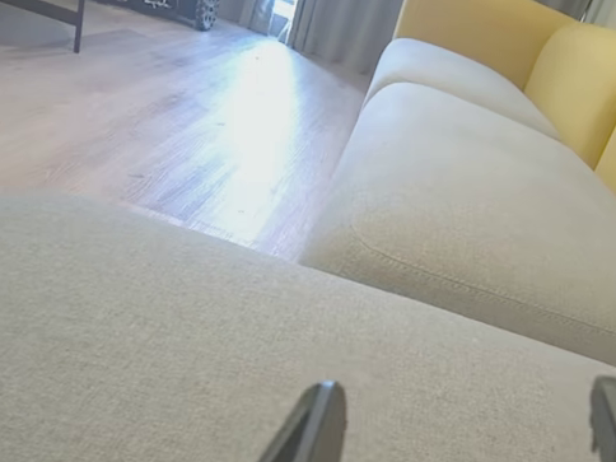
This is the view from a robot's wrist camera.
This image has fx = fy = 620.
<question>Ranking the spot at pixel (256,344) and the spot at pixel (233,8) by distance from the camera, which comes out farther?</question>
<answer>The spot at pixel (233,8).</answer>
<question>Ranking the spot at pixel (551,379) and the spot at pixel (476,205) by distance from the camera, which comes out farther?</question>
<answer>The spot at pixel (476,205).</answer>
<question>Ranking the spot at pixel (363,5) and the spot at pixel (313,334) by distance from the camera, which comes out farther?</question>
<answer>The spot at pixel (363,5).</answer>
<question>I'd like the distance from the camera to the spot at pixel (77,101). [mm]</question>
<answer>1838 mm.</answer>
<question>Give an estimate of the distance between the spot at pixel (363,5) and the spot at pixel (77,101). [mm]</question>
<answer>2225 mm.</answer>
